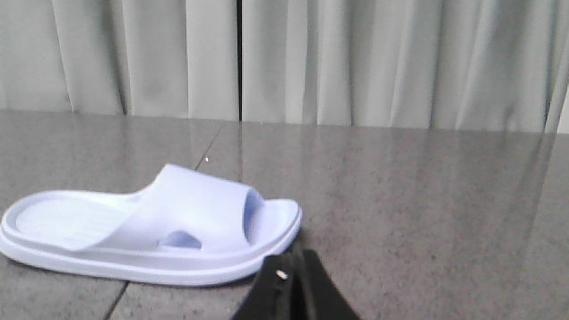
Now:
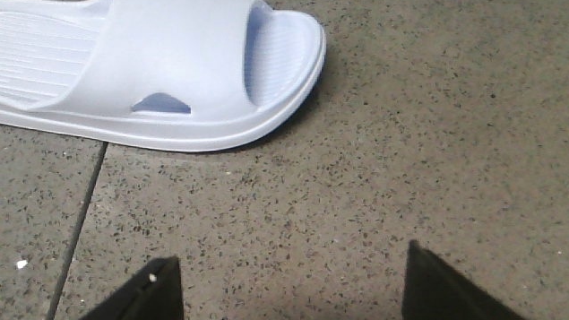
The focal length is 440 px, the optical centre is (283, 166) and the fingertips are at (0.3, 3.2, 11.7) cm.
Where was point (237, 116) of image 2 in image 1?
[237, 250]
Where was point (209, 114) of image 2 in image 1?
[215, 248]
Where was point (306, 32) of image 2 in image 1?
[287, 209]
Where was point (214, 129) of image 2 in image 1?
[218, 261]
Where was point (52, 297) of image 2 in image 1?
out of view
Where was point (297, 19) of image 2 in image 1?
[281, 204]
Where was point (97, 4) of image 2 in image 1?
[136, 196]
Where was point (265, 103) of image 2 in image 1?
[257, 243]
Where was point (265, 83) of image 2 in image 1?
[257, 234]
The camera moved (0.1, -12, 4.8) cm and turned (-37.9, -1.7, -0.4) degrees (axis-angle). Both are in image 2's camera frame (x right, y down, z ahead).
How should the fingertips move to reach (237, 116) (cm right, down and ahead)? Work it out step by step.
Same point in image 1: (237, 250)
Lens distortion: small
Corrected for the turn = (237, 250) rotated by (37.9, 1.7, 0.4) degrees = (247, -59)
Disparity in y = -59 - 116 = -175 px
Pixels from centre = -59 - 166 = -225 px
Depth = (focal length * move down - pixels from centre * move ahead) / disparity = (440 * (-12) - (-225) * 4.8) / (-175) = (-5280 - (-1080)) / (-175) = -4200 / (-175) = 24.0 cm
Right of the camera = (x - centre x) * depth / focal length = (237 - 283) * 24.0 / 440 = -2.5 cm
Down from the camera = (y - centre y) * depth / focal length = (116 - 166) * 24.0 / 440 = -2.7 cm
From the fingertips = (right, down, depth) - fingertips = (-2.5, -2.7, 24.0) - (0.3, 3.2, 11.7) = (-2.8, -5.9, 12.3) cm
Between the fingers? no
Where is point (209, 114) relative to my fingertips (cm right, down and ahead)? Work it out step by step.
Same point in image 1: (215, 248)
Lens distortion: small
Corrected for the turn = (215, 248) rotated by (37.9, 1.7, 0.4) degrees = (223, -62)
Disparity in y = -62 - 114 = -176 px
Pixels from centre = -62 - 166 = -228 px
Depth = (focal length * move down - pixels from centre * move ahead) / disparity = (440 * (-12) - (-228) * 4.8) / (-176) = (-5280 - (-1094.4)) / (-176) = -4185.6 / (-176) = 23.8 cm
Right of the camera = (x - centre x) * depth / focal length = (209 - 283) * 23.8 / 440 = -4.0 cm
Down from the camera = (y - centre y) * depth / focal length = (114 - 166) * 23.8 / 440 = -2.8 cm
From the fingertips = (right, down, depth) - fingertips = (-4.0, -2.8, 23.8) - (0.3, 3.2, 11.7) = (-4.3, -6.0, 12.1) cm
Between the fingers? no
